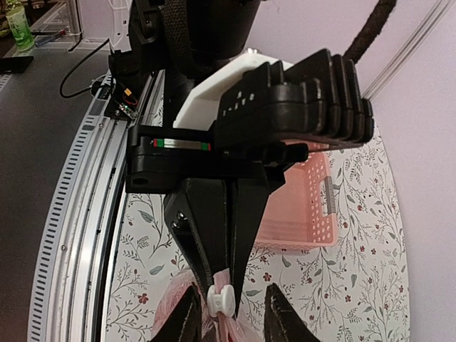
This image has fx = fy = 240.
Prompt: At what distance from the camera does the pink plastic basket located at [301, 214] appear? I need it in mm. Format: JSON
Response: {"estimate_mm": 498}

